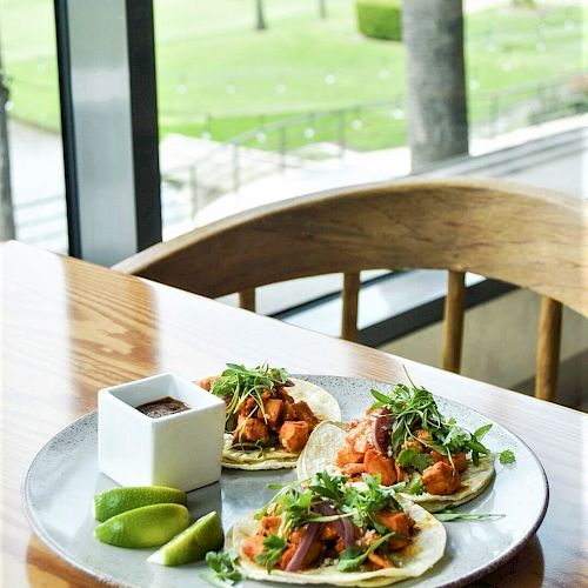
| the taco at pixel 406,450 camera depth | 991 millimeters |
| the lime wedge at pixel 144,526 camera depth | 930 millimeters |
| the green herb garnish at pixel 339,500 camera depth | 920 millimeters |
